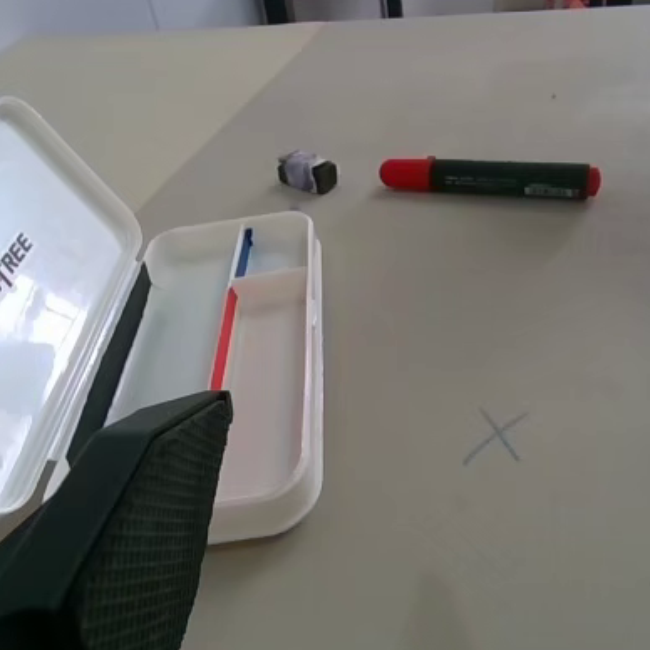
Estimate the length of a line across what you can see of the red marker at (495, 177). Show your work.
True size ≈ 12.8 cm
Endpoints: (380, 171), (600, 183)
Size in pixels = √((600 − 380)² + (183 − 171)²) = 220 px
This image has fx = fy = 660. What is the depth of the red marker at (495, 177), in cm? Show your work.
Distance from the camera = focal length × true size ÷ size in pixels = 660 × 12.8 ÷ 220 = 38.4 cm
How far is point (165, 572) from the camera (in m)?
0.08
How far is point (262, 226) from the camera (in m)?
0.35
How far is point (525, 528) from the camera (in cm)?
20.4
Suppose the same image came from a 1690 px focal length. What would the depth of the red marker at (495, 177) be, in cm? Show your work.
Distance from the camera = focal length × true size ÷ size in pixels = 1690 × 12.8 ÷ 220 = 98.3 cm
